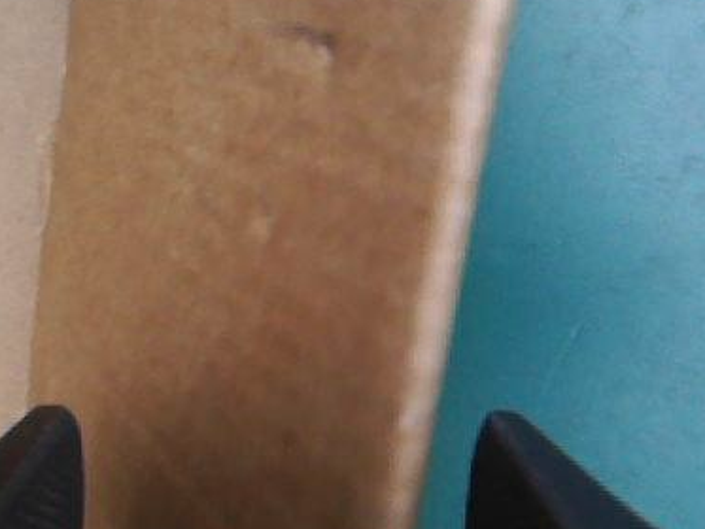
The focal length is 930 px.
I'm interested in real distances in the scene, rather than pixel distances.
Estimate the distance that separates the spot at pixel (23,186) and the spot at pixel (550,169). Answer: about 11.1 centimetres
Estimate the distance that separates the spot at pixel (499,352) and the spot at pixel (518,358). Answer: about 0.4 centimetres
Estimate the distance that separates the spot at pixel (600,412) and the spot at pixel (550,180). Answer: about 4.8 centimetres
distance camera the spot at pixel (518,358) Answer: about 19.5 centimetres
Tell me the distance from the viewpoint to the spot at pixel (600,412). Answer: about 19.4 centimetres
